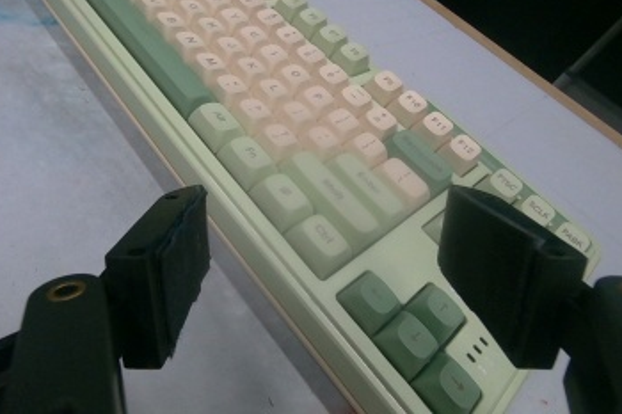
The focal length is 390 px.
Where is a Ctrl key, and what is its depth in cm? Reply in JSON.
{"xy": [317, 240], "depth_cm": 14.5}
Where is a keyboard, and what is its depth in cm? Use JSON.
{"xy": [324, 153], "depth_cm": 17.7}
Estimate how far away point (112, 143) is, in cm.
18.0
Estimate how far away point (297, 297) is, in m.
0.140
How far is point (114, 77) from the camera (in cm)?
18.8
